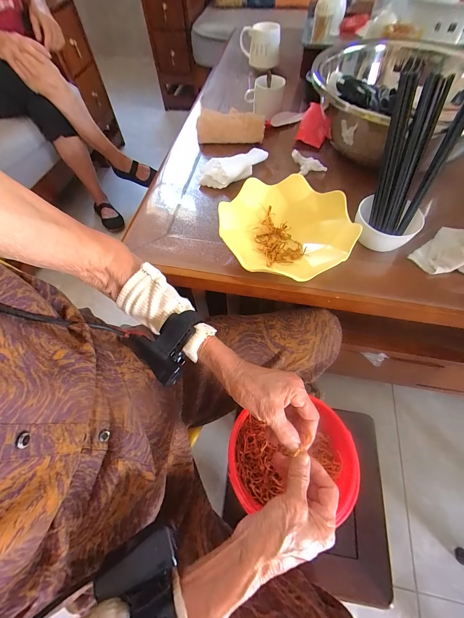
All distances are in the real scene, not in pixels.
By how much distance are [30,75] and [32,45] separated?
0.247 feet

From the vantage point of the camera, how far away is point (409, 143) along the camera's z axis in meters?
0.39

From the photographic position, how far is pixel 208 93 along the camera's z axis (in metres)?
0.76

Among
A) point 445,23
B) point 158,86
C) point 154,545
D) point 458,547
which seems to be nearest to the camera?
point 154,545

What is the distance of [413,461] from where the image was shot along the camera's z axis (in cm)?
68.5

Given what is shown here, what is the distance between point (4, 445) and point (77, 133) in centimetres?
110.2

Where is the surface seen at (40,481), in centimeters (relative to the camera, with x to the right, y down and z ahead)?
(-14.8, 13.4, 19.7)

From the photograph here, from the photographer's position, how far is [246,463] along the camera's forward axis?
0.39 m

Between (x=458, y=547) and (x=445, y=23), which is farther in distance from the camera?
(x=445, y=23)

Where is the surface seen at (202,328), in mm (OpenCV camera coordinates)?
(-35, 22, 297)

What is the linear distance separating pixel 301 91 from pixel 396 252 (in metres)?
0.68

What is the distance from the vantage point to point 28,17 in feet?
2.52

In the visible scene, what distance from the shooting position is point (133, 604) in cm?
21.1

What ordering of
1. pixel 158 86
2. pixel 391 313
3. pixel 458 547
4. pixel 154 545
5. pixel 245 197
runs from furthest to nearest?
pixel 158 86 > pixel 458 547 > pixel 245 197 > pixel 391 313 > pixel 154 545

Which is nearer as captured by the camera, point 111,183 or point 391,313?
point 391,313

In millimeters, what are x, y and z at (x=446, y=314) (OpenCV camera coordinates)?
(312, 9, 370)

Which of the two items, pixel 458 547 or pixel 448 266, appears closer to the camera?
pixel 448 266

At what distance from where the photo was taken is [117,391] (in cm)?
27.5

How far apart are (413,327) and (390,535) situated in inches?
19.54

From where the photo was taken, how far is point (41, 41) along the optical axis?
2.593 ft

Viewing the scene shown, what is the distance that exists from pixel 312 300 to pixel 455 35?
2.834 ft

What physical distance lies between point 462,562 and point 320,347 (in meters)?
0.66

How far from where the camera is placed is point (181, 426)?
365 mm
